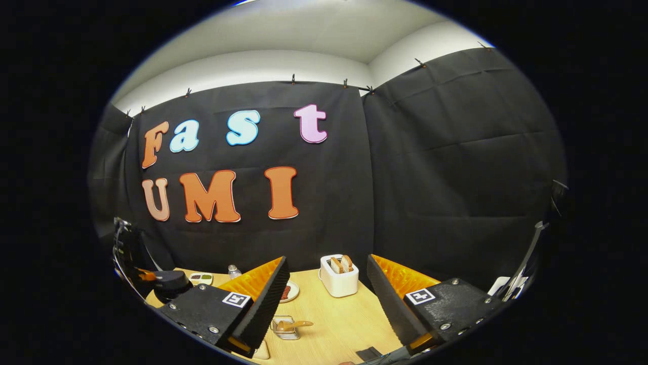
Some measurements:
Question: what's the gap in depth from the point at (429, 254) to the point at (382, 149)
Answer: 0.289 m

Question: Between the point at (427, 216) and the point at (322, 205), which is nearer the lens?
Answer: the point at (427, 216)

Question: So how far away from us is the point at (227, 78) in this picture?
Answer: 0.747 m

Question: What's farther from the viewpoint: the point at (439, 220) or the point at (250, 72)?
Answer: the point at (250, 72)

